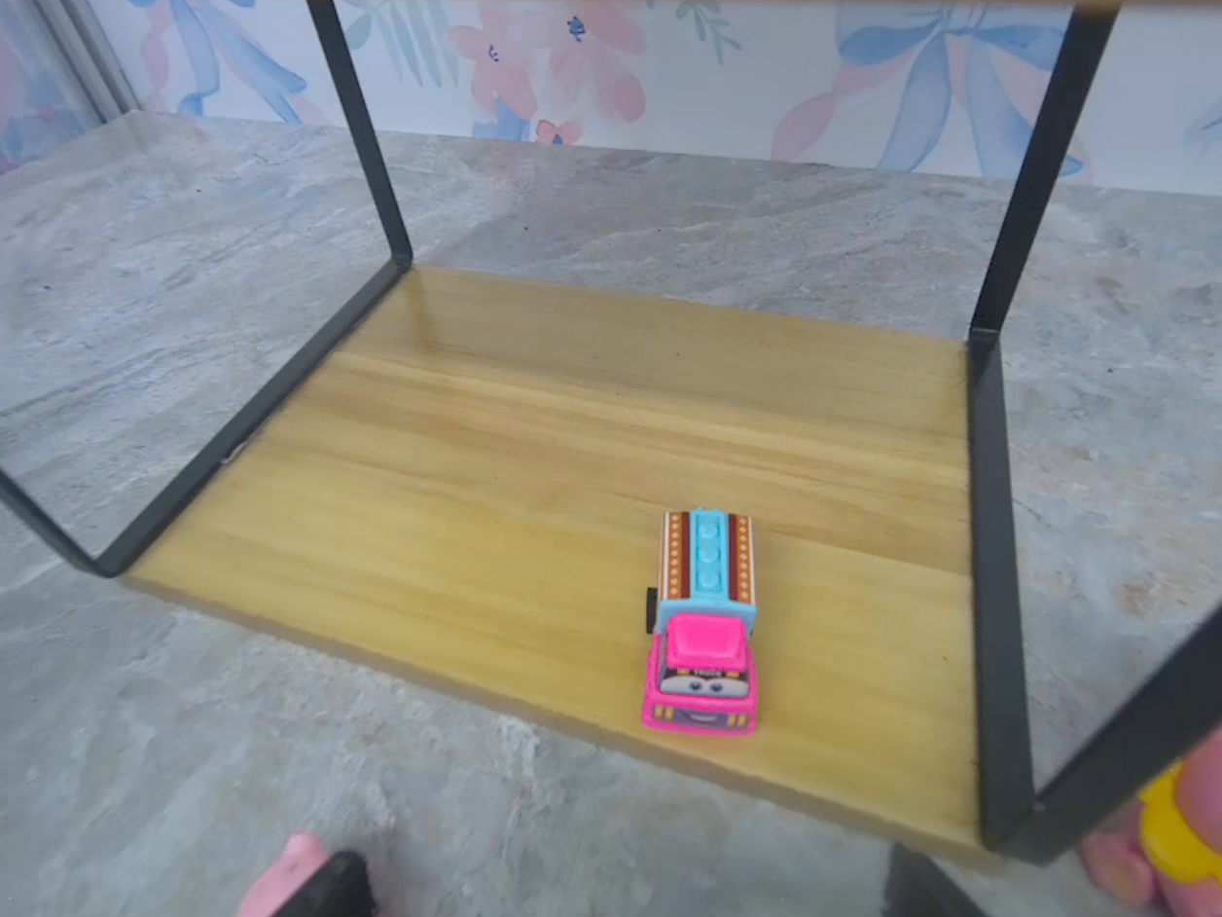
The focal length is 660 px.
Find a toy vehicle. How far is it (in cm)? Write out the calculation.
Pixel: (700, 606)
Edge pixels: (647, 619), (753, 623)
Apparent span = √((753 - 647)² + (623 - 619)²) = 106 px
True span ≈ 2.7 cm
Depth = focal length × true span / apparent span = 660 × 2.7 / 106 = 16.8 cm
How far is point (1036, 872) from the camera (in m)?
0.161
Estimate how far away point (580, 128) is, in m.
0.484
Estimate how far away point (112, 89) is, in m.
0.580
